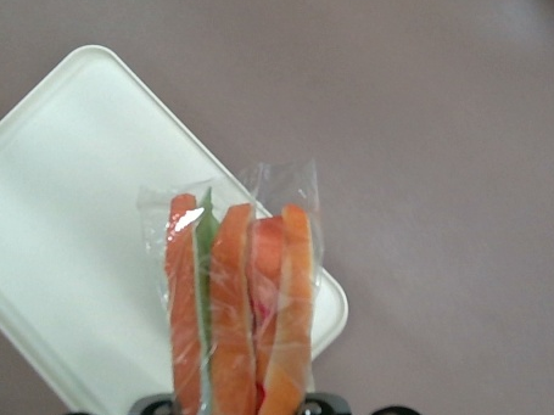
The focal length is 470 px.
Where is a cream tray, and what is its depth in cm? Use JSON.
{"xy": [43, 233], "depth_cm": 46.4}
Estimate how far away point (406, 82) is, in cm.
46.0
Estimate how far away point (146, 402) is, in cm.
11.2
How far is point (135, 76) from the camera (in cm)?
46.5
